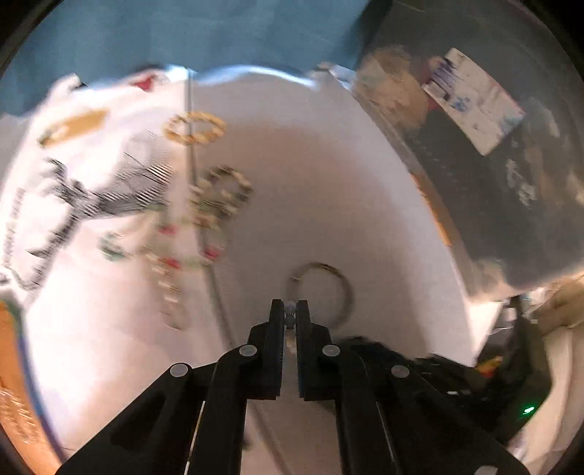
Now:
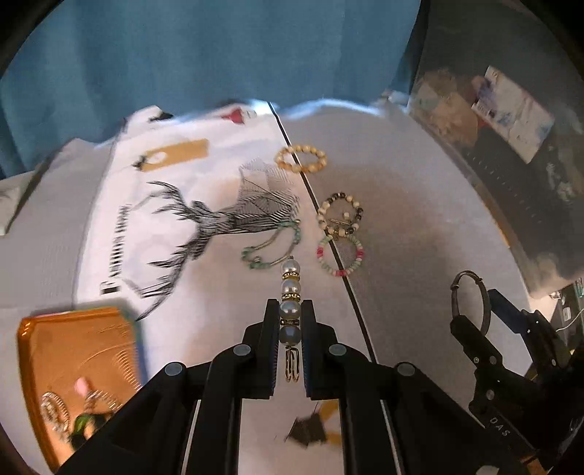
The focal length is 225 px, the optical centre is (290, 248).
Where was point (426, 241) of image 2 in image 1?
[334, 232]
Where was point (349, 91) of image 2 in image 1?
[281, 59]
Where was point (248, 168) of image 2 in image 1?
[134, 141]
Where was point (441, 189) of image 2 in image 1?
[368, 171]
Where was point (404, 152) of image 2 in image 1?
[329, 127]
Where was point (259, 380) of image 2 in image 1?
on the gripper
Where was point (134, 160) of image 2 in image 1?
[40, 135]
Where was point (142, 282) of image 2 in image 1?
[23, 273]
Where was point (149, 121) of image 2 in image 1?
[67, 90]
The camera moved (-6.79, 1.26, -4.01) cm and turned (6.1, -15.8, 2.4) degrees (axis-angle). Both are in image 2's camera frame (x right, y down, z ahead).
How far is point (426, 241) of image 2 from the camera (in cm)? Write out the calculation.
In image 1: (334, 232)
Lens distortion: too large to triangulate
Depth by eye ≈ 25.9 cm
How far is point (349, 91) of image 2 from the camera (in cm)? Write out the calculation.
In image 1: (281, 59)
Lens distortion: too large to triangulate
Depth by eye ≈ 39.2 cm
